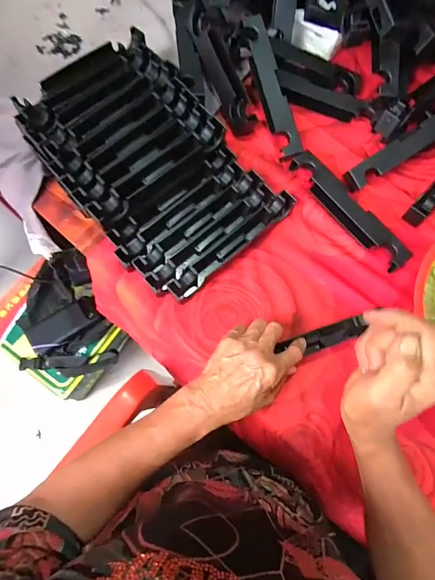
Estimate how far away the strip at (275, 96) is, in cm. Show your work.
Edge pixels: (249, 16), (293, 157)
Real size: about 20.0 cm
Apparent size = sqrt((293 - 249)^2 + (157 - 16)^2) = 148 px
Focal length: about 360 px
Depth = focal length * real size / apparent size = 360 * 20.0 / 148 = 48.6 cm
